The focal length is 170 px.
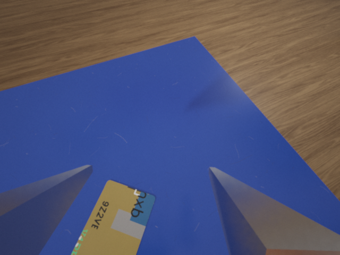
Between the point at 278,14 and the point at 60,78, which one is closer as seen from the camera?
the point at 60,78

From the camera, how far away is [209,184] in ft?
0.622

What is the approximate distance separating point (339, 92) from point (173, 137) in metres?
1.913

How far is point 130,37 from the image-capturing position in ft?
5.424

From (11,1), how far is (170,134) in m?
2.655

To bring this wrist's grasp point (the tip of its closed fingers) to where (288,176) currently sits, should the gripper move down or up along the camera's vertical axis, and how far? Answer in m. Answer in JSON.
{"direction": "down", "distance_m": 0.024}

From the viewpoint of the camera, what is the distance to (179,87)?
0.829 feet

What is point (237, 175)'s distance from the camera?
0.642 feet

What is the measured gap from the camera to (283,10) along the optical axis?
80.31 inches

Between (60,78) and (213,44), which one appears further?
(213,44)

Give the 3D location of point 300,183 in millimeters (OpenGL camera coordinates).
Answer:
(147, -62, -196)

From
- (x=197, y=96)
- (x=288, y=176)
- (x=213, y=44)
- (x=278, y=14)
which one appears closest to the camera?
(x=288, y=176)

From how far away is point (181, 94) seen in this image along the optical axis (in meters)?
0.246

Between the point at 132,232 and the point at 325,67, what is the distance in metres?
2.155

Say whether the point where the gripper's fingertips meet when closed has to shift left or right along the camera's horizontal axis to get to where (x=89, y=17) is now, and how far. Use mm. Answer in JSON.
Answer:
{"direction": "left", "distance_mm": 799}

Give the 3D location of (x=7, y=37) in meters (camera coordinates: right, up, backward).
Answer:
(-1.451, 0.805, -1.560)

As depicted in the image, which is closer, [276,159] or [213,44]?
[276,159]

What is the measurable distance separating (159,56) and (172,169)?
0.184m

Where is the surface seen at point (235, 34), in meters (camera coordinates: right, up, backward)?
(0.663, 0.937, -1.764)

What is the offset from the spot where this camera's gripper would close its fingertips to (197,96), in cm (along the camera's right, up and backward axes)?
(5.4, 7.5, -11.4)

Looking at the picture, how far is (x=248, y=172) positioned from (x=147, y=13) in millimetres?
2120

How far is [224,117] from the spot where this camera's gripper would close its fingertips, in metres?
0.140

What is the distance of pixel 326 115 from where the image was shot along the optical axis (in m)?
1.339

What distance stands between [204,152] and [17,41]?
2.087 meters

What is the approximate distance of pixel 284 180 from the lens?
19.6 cm

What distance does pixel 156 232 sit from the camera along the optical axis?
165mm

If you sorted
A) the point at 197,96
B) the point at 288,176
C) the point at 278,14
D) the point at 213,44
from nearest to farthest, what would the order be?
the point at 288,176
the point at 197,96
the point at 213,44
the point at 278,14
